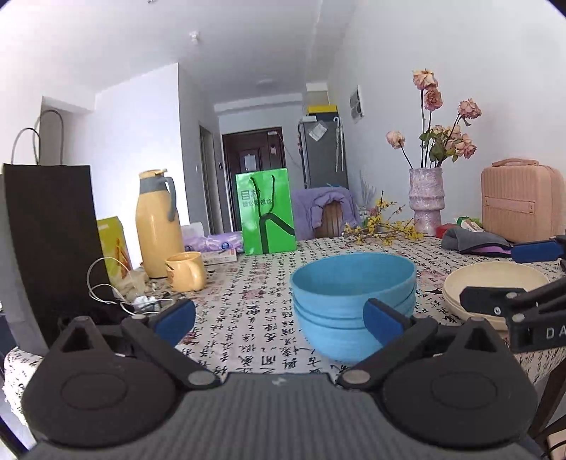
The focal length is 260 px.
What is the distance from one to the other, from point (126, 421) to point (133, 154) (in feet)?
11.196

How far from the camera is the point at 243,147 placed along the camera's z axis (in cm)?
495.5

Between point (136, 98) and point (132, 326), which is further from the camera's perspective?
point (136, 98)

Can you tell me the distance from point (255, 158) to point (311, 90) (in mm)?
1823

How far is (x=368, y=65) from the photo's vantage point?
182.7cm

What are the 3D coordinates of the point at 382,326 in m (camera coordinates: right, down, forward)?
(0.049, 0.043, 0.114)

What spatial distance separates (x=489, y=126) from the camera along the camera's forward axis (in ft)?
2.377

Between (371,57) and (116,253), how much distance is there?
2.231m

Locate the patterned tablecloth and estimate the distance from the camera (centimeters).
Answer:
(248, 304), 48.1 centimeters

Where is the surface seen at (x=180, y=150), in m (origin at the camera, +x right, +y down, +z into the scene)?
(-1.149, -0.983, 2.785)

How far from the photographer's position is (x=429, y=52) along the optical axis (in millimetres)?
965

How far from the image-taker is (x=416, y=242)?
0.756 metres

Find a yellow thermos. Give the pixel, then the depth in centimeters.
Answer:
[159, 223], 67.7 centimeters

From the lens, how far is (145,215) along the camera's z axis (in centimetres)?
66.9

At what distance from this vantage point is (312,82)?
359.2 cm

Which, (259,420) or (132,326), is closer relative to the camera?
(259,420)

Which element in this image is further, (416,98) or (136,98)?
(136,98)

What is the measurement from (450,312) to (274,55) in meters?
3.425

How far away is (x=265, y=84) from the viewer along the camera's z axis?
373.1cm

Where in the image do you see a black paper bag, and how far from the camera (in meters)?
(53, 241), 0.334 meters

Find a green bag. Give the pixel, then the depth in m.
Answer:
[267,211], 0.836 m
